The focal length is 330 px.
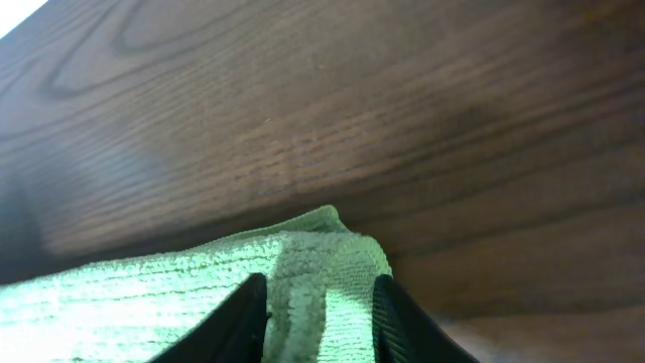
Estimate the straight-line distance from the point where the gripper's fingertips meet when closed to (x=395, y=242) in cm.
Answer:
4.9

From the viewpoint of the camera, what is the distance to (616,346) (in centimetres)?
9.8

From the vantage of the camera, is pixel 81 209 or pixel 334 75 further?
pixel 81 209

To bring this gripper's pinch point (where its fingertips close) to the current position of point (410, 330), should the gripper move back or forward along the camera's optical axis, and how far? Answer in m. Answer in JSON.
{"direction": "back", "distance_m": 0.032}

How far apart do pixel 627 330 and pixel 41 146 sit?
0.365 m

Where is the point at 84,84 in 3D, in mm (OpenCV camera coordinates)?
(-185, -76, 255)

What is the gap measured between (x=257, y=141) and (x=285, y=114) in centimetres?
2.1

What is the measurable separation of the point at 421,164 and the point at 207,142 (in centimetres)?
11.9

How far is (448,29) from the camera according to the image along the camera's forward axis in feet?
0.458

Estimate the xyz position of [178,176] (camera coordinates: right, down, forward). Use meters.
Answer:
(-0.082, -0.002, 0.190)

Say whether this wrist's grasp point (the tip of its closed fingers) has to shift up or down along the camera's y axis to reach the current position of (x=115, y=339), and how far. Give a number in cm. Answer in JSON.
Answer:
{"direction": "down", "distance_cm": 4.5}

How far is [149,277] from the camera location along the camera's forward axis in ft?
0.484

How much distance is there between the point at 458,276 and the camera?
4.70 inches

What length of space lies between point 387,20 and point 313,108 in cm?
5.3

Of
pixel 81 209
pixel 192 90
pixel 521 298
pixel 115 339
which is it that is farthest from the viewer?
pixel 81 209

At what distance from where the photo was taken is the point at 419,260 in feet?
0.413

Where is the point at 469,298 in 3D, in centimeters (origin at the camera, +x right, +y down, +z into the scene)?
(5.4, 4.2, 11.6)

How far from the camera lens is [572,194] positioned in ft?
0.360

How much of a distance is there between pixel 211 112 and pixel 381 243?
123mm

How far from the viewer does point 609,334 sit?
0.325 ft

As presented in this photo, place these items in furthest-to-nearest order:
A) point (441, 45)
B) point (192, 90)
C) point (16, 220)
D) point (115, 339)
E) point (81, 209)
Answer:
point (16, 220)
point (81, 209)
point (192, 90)
point (115, 339)
point (441, 45)

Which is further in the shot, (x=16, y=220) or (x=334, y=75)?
(x=16, y=220)

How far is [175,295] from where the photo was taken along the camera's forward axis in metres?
0.141

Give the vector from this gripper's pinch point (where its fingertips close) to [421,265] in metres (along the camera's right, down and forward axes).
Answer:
(0.039, -0.002, 0.030)

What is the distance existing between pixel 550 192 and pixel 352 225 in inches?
2.89

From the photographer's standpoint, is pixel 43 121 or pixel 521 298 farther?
pixel 43 121

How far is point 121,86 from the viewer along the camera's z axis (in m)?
0.233
